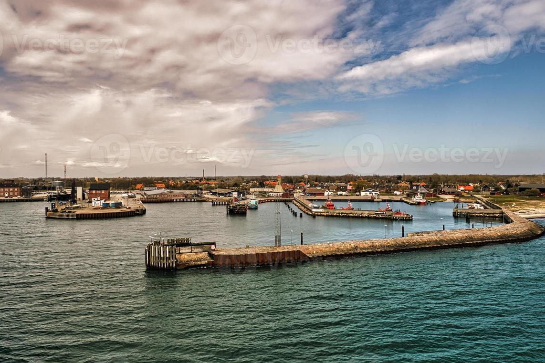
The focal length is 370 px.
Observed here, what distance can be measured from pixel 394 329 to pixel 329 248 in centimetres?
2311

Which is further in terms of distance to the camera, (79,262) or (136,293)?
(79,262)

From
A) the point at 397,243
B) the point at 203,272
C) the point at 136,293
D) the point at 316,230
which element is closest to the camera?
the point at 136,293

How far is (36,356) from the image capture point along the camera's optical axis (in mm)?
20308

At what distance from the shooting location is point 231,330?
23533 millimetres

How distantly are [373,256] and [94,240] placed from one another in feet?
142

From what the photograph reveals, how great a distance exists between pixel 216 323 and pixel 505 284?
2658cm

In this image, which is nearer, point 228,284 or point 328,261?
point 228,284

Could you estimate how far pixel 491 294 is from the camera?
31.1m

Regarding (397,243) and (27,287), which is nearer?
(27,287)

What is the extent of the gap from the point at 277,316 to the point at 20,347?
15575 mm

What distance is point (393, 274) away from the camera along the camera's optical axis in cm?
3755

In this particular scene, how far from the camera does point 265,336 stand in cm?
2270

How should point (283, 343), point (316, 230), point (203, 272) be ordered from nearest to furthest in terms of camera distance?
point (283, 343)
point (203, 272)
point (316, 230)

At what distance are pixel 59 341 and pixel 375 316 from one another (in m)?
20.3

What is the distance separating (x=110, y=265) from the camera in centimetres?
4106

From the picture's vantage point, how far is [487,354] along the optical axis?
20553 millimetres

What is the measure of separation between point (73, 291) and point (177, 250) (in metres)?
11.2

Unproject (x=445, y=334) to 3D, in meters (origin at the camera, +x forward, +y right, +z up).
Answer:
(23.06, 10.68, -9.48)

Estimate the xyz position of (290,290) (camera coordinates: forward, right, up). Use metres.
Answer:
(32.16, 1.55, -9.54)

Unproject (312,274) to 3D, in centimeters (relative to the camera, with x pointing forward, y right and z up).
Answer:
(3812, 415, -959)

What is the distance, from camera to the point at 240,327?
2402 cm

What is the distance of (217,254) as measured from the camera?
41.2m
